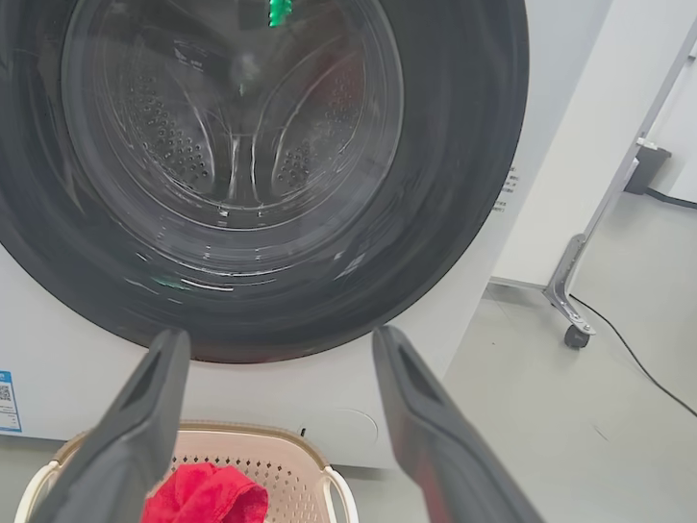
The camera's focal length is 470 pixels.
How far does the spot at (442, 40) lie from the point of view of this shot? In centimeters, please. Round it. 33 centimeters
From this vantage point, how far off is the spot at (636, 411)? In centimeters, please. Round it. 88 centimeters
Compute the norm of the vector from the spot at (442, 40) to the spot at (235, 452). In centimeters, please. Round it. 41 centimeters
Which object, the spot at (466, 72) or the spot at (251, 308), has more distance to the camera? the spot at (251, 308)
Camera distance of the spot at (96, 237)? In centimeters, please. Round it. 37 centimeters
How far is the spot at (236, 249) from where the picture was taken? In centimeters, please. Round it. 42 centimeters
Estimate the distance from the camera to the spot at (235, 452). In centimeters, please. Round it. 47 centimeters
